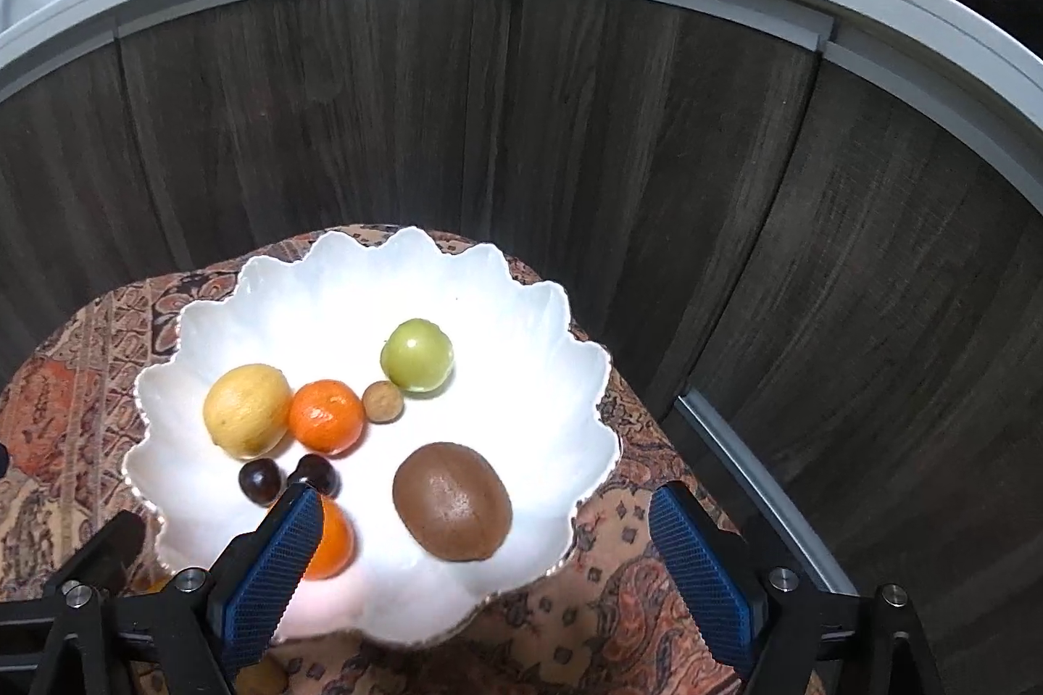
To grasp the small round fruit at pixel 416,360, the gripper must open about 0.044 m.
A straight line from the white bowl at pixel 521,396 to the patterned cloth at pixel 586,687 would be 0.181 m long.
